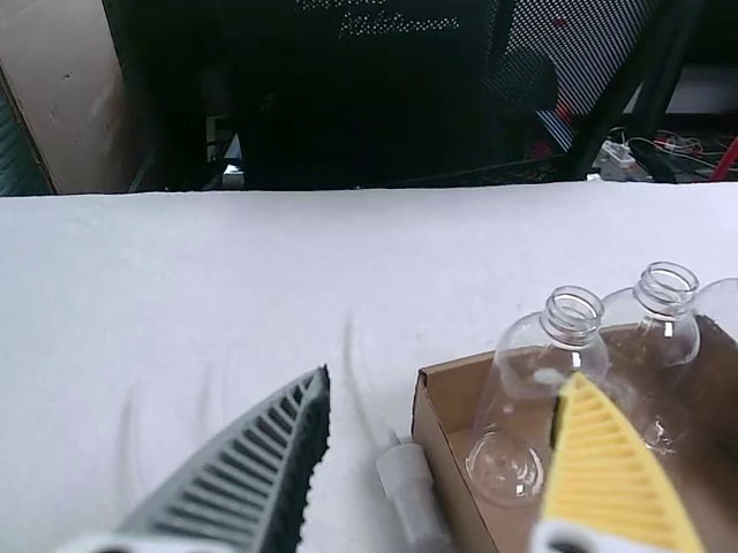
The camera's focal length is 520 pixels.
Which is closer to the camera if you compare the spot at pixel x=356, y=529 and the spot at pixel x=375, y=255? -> the spot at pixel x=356, y=529
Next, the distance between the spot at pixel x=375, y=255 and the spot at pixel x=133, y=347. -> roughly 16.7 centimetres
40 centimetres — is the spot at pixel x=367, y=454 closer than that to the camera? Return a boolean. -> true
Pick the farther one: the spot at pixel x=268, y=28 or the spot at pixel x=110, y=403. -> the spot at pixel x=268, y=28
